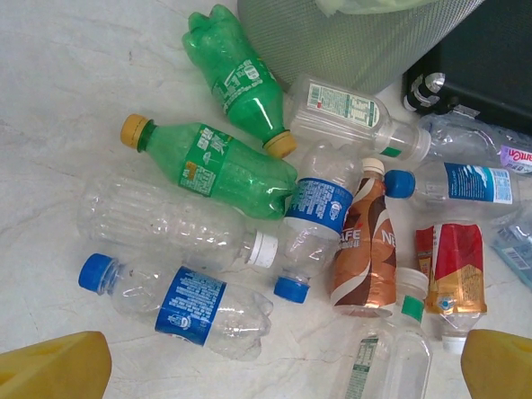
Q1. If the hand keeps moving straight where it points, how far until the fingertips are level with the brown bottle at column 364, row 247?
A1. 8.3 in

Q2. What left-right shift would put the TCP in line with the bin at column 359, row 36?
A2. 2.6 in to the right

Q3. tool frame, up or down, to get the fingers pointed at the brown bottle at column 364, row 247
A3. down

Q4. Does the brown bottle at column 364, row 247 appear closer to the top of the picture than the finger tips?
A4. yes

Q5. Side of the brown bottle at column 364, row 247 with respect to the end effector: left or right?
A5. right

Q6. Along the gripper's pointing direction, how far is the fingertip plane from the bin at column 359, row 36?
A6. 10.3 in

